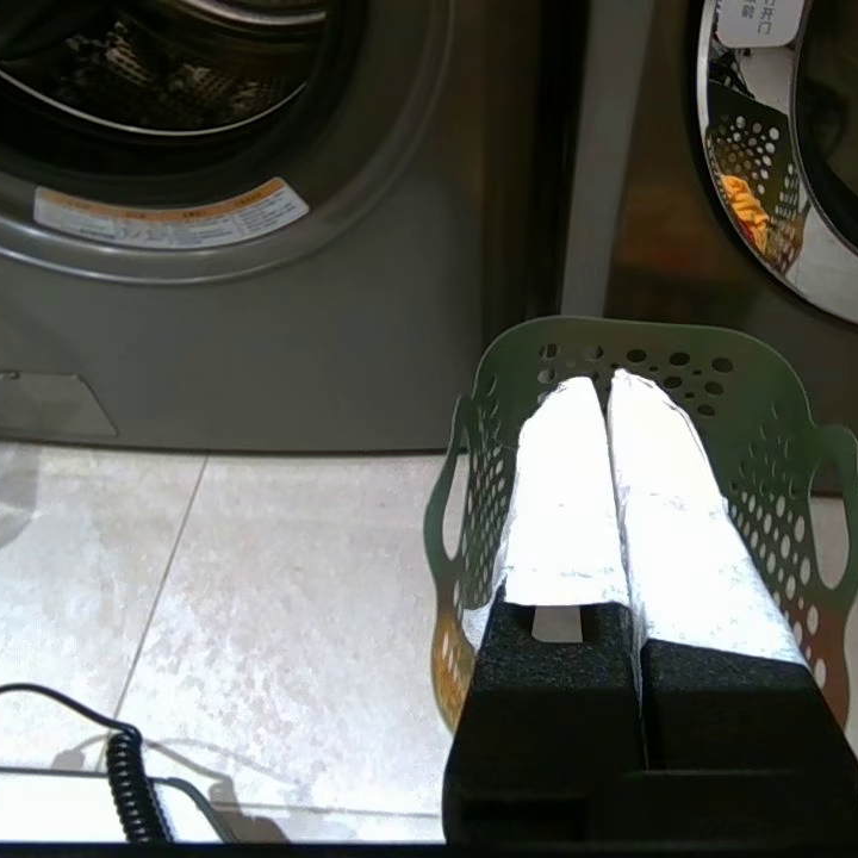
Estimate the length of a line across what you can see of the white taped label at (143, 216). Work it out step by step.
Real span ≈ 25.2 cm
Endpoints: (36, 221), (308, 210)
Span in the image = √((308 - 36)² + (221 - 210)²) = 272 px
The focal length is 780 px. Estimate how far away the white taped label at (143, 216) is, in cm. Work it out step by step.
Depth = focal length × real span / span in the image = 780 × 25.2 / 272 = 72.3 cm
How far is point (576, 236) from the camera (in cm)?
70.7
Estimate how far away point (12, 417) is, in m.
0.90
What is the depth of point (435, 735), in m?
0.78
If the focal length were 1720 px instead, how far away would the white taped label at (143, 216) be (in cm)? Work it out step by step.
Depth = focal length × real span / span in the image = 1720 × 25.2 / 272 = 159.4 cm
